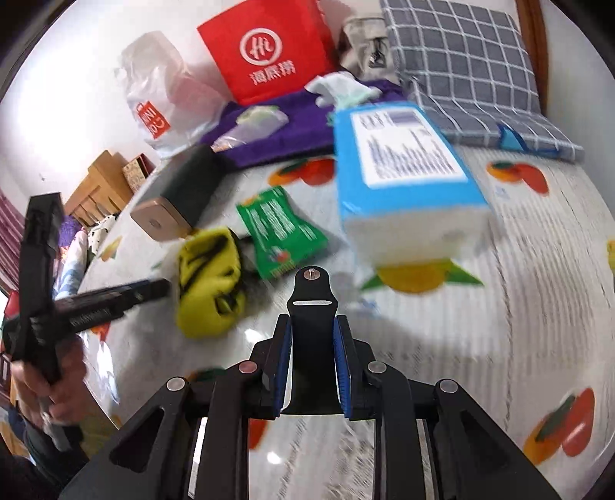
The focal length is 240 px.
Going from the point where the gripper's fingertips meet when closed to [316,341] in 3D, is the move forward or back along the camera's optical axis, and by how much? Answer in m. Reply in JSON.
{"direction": "back", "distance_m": 0.018}

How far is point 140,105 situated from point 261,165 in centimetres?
38.3

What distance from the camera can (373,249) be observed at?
0.142m

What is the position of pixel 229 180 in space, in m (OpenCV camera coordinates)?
(-0.115, -0.113, 0.301)

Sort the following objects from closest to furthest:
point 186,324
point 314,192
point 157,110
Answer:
1. point 186,324
2. point 314,192
3. point 157,110

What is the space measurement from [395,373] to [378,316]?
7.2cm

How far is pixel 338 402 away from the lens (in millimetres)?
99

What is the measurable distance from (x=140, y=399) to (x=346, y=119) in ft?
1.065

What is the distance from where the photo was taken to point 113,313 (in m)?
0.120

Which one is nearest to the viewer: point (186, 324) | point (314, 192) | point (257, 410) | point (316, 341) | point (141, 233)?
point (257, 410)

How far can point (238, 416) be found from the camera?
5.4 cm

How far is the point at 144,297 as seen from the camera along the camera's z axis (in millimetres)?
171

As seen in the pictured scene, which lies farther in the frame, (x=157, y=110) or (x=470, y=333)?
(x=157, y=110)

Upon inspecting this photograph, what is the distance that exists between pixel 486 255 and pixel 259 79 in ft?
1.617

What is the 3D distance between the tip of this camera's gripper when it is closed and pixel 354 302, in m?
0.037

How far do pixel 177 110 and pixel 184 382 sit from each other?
1.724 feet

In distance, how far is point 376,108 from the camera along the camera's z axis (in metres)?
0.186

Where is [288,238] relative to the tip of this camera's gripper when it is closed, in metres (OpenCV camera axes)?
(-0.021, -0.055, 0.059)

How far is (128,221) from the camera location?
37.0 cm

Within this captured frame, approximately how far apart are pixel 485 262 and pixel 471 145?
0.163 metres

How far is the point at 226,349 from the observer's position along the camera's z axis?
160 mm

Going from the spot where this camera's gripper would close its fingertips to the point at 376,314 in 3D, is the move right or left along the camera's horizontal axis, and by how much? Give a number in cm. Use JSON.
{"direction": "right", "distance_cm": 3.9}

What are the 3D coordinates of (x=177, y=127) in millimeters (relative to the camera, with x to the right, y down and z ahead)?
(-297, -297, 398)

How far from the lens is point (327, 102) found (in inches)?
11.21

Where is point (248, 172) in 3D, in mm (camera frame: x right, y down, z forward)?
(-86, -120, 295)

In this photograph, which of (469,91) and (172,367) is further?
(469,91)

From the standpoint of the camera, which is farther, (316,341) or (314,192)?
(314,192)
